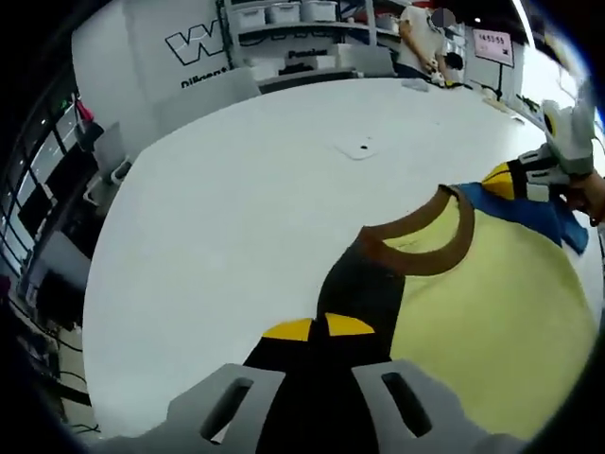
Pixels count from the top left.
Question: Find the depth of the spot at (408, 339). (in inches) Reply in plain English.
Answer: Measured from the camera, the spot at (408, 339) is 4.0 in away.

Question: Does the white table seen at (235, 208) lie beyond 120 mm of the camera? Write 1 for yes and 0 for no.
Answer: 1

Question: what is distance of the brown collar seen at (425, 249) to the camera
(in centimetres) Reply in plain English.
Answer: The estimated depth of the brown collar seen at (425, 249) from the camera is 13.9 cm.

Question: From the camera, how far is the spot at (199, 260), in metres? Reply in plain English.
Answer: The spot at (199, 260) lies at roughly 0.166 m from the camera.

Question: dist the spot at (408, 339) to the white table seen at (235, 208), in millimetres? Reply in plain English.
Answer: The estimated distance from the white table seen at (235, 208) to the spot at (408, 339) is 198 mm.

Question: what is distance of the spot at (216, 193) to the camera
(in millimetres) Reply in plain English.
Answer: Measured from the camera, the spot at (216, 193) is 231 mm away.

